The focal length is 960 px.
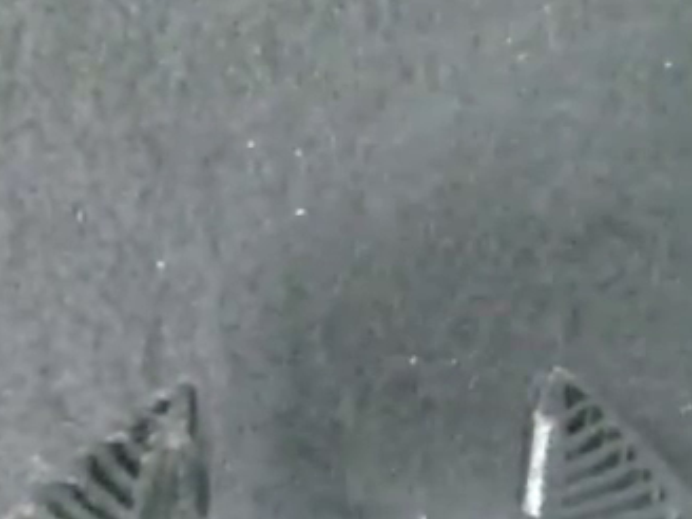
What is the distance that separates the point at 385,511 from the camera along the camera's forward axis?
135mm

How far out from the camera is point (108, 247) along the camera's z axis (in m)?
0.132

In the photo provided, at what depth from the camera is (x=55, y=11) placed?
13.1 cm

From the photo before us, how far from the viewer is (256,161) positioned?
13.2 centimetres

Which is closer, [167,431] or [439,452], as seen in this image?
[167,431]

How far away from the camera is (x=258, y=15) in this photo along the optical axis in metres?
0.131

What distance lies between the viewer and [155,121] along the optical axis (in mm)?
132

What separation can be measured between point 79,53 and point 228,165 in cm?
2.6

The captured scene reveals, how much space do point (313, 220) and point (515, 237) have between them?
0.028 meters

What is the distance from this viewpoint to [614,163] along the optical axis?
0.133m

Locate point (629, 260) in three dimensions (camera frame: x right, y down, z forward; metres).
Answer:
(0.039, 0.000, 0.134)

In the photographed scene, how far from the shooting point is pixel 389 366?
5.28 inches

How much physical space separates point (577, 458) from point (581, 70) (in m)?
0.053

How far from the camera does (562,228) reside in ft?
0.438

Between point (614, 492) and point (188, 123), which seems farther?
point (188, 123)

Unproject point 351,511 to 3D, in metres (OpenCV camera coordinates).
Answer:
(0.001, 0.036, 0.135)

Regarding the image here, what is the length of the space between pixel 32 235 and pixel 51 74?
0.88 inches

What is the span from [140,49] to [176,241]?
0.027 m

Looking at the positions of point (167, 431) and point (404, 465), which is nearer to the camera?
point (167, 431)

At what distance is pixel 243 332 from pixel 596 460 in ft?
0.165

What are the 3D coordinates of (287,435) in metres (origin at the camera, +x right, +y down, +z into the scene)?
(-0.008, 0.025, 0.134)
